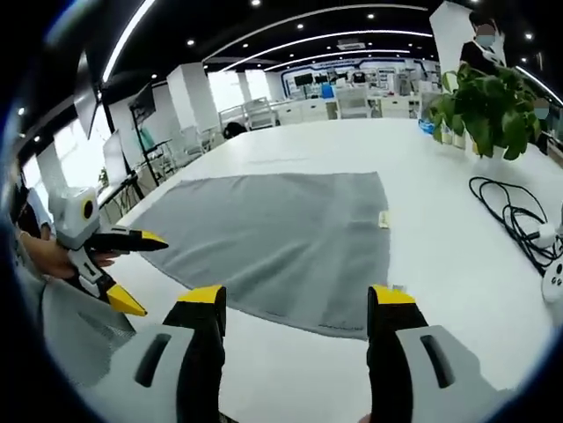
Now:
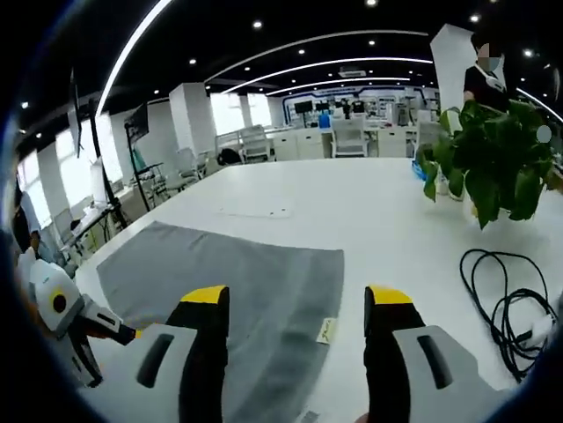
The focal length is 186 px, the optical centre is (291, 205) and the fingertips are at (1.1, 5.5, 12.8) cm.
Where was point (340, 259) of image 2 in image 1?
[377, 178]
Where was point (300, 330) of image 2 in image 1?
[364, 221]
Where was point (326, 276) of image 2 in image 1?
[369, 187]
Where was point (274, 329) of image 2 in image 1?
[341, 224]
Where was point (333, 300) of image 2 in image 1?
[381, 201]
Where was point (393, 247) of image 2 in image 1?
[414, 171]
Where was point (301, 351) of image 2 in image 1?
[369, 235]
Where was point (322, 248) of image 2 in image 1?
[359, 172]
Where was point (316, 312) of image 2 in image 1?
[372, 207]
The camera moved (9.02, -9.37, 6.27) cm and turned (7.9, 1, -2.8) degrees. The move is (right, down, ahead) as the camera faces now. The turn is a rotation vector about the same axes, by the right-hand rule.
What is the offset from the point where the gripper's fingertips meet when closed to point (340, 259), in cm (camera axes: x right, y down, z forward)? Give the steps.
Match in image 1: (377, 178)
Lens distortion: too large to triangulate
Depth by eye ≈ 31.2 cm
Right of the camera ≈ 8.8 cm
Down from the camera ≈ 9.5 cm
Offset = (right, down, depth) - fingertips = (8.8, 9.5, 31.2) - (1.1, 5.5, 12.8) = (7.7, 4.0, 18.4) cm
Between the fingers? no
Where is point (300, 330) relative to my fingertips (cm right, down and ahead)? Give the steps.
Match in image 1: (364, 221)
Lens distortion: too large to triangulate
Depth by eye ≈ 20.3 cm
Right of the camera ≈ 1.2 cm
Down from the camera ≈ 16.4 cm
Offset = (right, down, depth) - fingertips = (1.2, 16.4, 20.3) - (1.1, 5.5, 12.8) = (0.1, 10.9, 7.5) cm
Between the fingers? no
